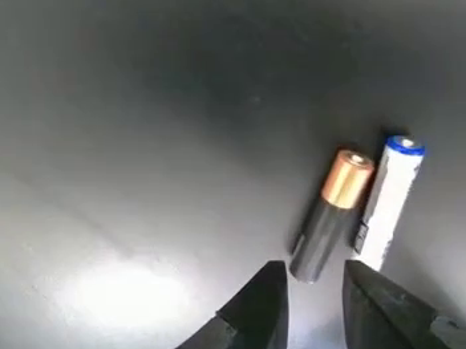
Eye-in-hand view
If the robot turned its wrist camera as little as possible so that the bright white battery at (402, 157) just slipped out of view, would it turn right or left?

left

Would it be wrong to say the copper-and-black battery at (352, 169) is in the right half of the picture?

no

Which way should the bright white battery at (402, 157) be pushed to move it toward the middle of the photo, right or left?

left

Which side, right or left, should the arm veer to avoid clipping the copper-and-black battery at (352, 169)?

left

